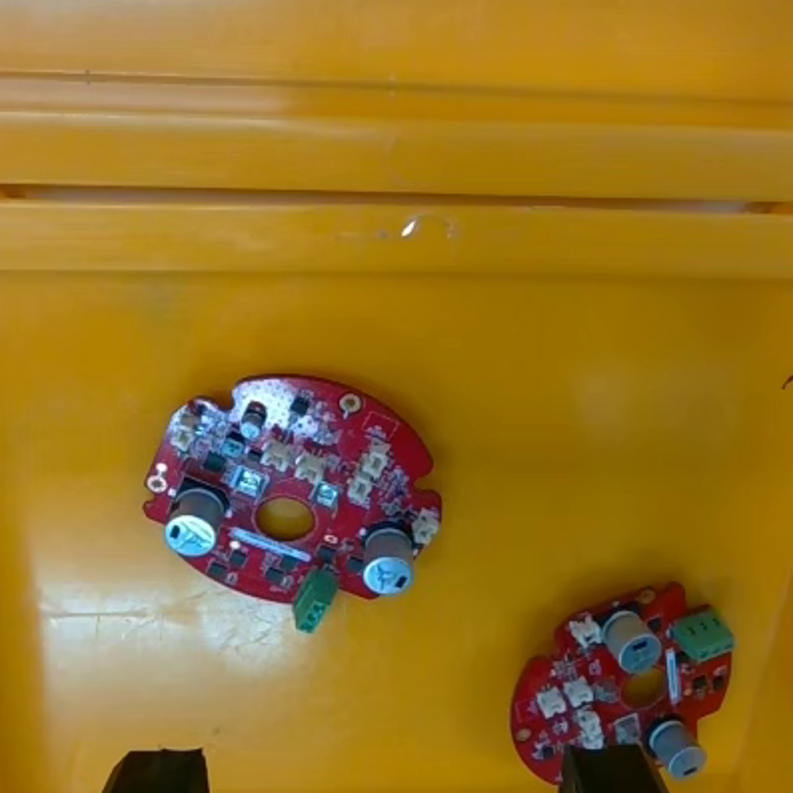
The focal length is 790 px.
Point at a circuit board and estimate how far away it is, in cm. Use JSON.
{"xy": [580, 690], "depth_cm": 28.5}
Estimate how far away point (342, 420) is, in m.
0.242
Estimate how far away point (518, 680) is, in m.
0.299
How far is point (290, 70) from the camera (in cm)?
21.2
